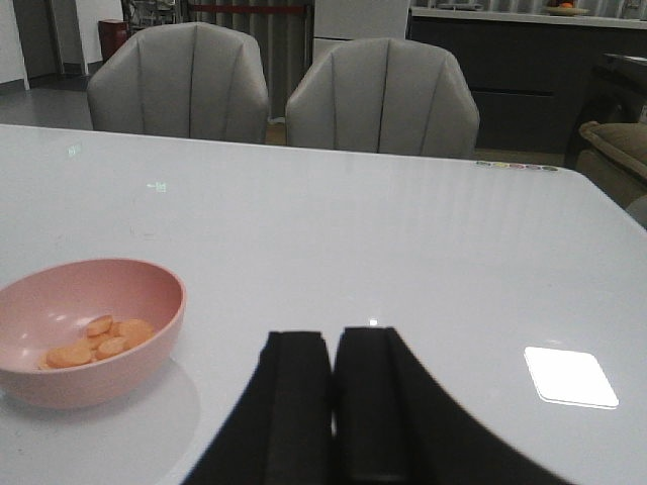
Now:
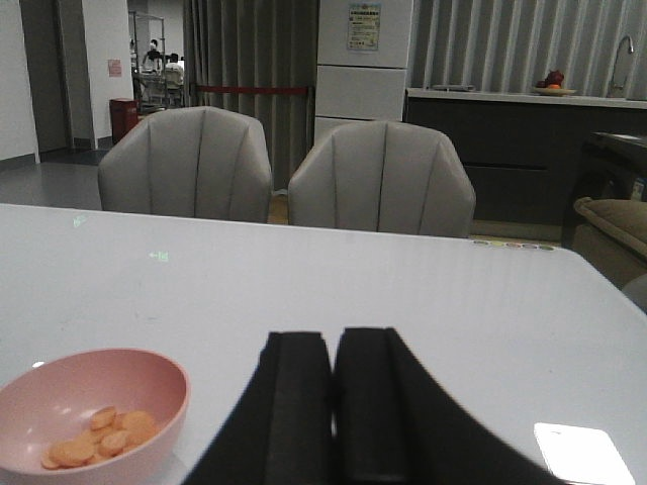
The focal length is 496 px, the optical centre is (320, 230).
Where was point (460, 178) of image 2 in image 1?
[464, 98]
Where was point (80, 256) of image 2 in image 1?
[72, 174]
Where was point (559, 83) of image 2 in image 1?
[571, 2]
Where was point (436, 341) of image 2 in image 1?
[434, 256]
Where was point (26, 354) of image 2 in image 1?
[22, 267]
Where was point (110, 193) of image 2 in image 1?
[101, 116]
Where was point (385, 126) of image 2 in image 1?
[387, 44]
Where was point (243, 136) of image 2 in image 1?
[237, 54]
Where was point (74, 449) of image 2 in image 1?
[71, 353]
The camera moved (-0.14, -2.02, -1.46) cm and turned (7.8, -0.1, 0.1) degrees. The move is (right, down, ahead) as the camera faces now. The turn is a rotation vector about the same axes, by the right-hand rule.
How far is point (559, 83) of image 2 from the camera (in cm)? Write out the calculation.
Same point in image 1: (571, 2)
Lens distortion: small
With the camera's turn undone = (571, 2) rotated by (-7.8, 0.1, -0.1) degrees = (559, 79)
Parallax in y = 79 - 83 = -4 px, too small to triangulate
Depth ≈ 274.3 cm
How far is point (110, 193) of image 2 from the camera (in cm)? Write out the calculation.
Same point in image 1: (101, 116)
Lens distortion: small
With the camera's turn undone = (101, 116) rotated by (-7.8, 0.1, -0.1) degrees = (107, 186)
Parallax in y = 186 - 193 = -7 px, too small to triangulate
Depth ≈ 131.2 cm
